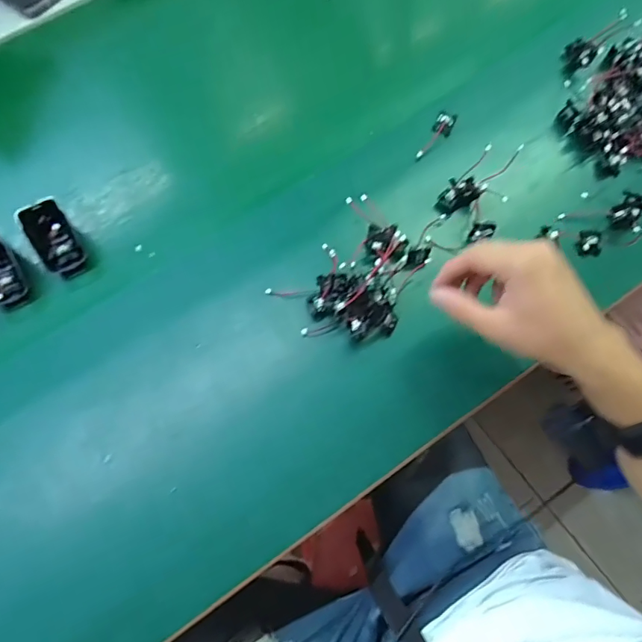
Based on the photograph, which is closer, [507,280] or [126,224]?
[507,280]

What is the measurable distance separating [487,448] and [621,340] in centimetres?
88.1

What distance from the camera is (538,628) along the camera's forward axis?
366 millimetres

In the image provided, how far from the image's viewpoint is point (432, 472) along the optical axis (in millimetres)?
493

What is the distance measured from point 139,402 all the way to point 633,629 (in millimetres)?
466

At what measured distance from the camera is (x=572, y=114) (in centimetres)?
52.1

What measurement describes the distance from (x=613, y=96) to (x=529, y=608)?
53.4cm

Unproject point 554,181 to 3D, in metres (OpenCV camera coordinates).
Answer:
(0.259, -0.151, 0.515)

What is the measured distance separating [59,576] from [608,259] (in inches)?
38.14

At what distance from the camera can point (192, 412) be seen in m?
0.426

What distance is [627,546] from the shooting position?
94.3 cm

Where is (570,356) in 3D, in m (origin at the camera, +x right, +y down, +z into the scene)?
(0.187, 0.028, 0.335)

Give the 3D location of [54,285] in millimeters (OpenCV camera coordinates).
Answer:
(-275, -34, 477)

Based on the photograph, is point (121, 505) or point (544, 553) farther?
point (544, 553)

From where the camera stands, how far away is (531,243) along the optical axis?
0.334 meters

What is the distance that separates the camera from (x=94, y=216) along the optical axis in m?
0.500

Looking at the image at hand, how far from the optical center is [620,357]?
13.04 inches

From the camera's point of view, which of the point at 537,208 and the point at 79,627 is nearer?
the point at 79,627

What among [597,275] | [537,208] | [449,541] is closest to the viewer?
[449,541]

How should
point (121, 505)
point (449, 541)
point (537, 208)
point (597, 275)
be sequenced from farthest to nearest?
point (597, 275), point (537, 208), point (449, 541), point (121, 505)

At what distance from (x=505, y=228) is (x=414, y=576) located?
1.299 feet

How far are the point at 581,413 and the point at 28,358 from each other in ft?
1.700

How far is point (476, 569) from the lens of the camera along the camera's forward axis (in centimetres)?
44.9
